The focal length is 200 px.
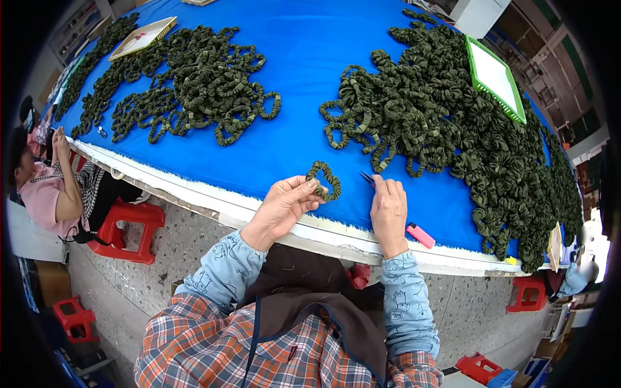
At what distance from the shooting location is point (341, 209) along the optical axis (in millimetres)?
383

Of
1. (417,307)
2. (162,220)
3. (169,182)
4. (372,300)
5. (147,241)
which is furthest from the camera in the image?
(162,220)

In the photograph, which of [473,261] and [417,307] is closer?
[417,307]

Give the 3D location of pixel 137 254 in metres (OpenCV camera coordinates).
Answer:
(-1.107, 0.413, 0.844)

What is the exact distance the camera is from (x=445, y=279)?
115.1 cm

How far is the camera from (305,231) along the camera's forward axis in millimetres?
360

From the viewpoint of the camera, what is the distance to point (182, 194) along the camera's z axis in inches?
14.10

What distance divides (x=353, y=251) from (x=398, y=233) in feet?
0.298

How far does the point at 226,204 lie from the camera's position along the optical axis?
0.362 metres

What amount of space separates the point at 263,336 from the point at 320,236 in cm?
20.9

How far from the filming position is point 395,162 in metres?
0.425

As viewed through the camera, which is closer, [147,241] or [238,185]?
[238,185]

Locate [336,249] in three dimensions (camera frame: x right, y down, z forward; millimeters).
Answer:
(46, 112, 359)

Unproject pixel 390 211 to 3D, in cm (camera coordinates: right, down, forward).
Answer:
(13.8, 3.7, 32.7)

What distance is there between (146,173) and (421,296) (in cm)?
65.6

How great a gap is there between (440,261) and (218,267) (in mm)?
465

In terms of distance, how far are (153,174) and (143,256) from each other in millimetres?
991

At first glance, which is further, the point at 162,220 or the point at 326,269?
the point at 162,220

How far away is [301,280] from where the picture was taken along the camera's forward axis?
0.484m

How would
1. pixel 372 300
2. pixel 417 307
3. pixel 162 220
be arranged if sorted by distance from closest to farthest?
pixel 417 307, pixel 372 300, pixel 162 220

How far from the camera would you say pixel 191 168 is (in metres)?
0.375

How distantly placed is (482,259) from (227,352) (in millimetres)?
621

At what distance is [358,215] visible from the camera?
38.1 centimetres
